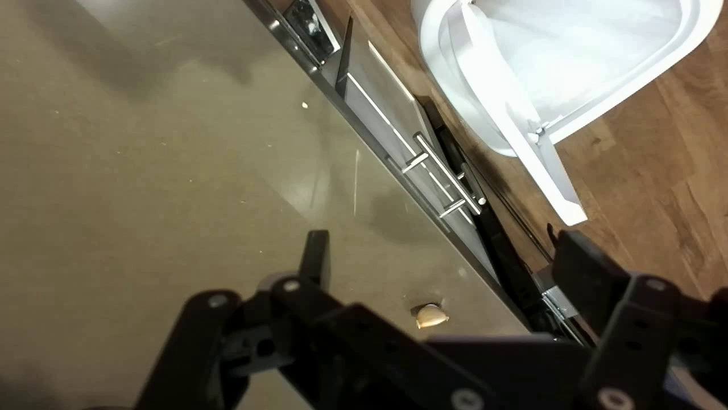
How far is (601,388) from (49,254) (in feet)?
1.464

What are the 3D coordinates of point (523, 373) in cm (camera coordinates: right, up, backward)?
(3.3, -3.5, -8.7)

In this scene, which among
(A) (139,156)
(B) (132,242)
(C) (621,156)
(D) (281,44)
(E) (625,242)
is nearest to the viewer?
(D) (281,44)

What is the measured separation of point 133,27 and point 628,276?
32.2cm

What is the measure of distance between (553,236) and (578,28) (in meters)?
0.857

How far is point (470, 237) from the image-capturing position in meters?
0.528

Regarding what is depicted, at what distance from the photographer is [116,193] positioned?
34.9cm

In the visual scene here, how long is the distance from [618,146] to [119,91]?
1.425 m

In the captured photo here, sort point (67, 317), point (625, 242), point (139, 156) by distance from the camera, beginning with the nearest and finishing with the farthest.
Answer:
point (139, 156), point (67, 317), point (625, 242)

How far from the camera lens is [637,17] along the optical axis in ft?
2.228

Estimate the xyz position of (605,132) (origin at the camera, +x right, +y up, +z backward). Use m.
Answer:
(0.746, 0.233, -1.304)

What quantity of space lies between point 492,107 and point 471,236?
0.196 metres

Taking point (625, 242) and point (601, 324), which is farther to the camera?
point (625, 242)

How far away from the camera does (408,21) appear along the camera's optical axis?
1.149 m

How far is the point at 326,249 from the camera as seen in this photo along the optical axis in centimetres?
14.4

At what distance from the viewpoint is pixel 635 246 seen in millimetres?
1533

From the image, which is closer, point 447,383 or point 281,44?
point 447,383

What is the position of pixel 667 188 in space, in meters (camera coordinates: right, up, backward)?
(1.019, 0.063, -1.412)

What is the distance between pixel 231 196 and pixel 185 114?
0.243 ft

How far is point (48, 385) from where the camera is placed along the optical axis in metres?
0.456

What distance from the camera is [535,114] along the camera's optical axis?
27.20 inches

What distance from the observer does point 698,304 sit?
11.7 cm
